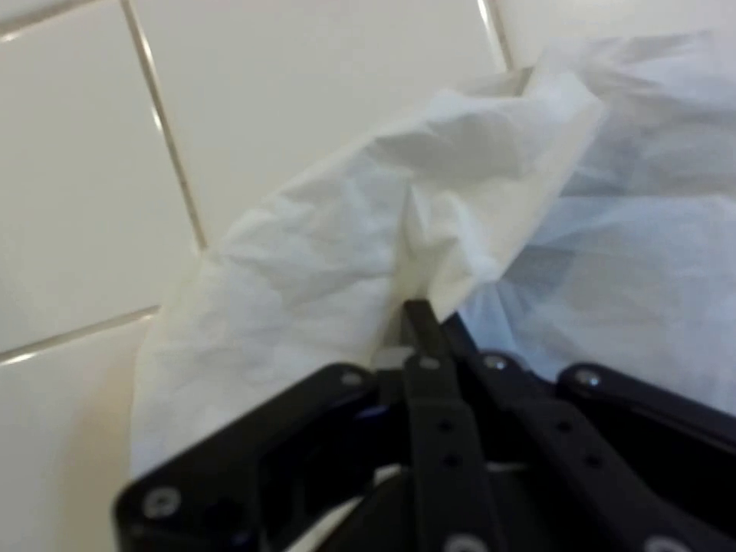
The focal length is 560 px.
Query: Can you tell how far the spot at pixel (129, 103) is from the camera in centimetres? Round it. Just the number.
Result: 18
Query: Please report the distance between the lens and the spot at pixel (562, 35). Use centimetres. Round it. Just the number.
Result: 18
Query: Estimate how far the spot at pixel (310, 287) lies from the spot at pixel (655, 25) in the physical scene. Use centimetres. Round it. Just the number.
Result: 13
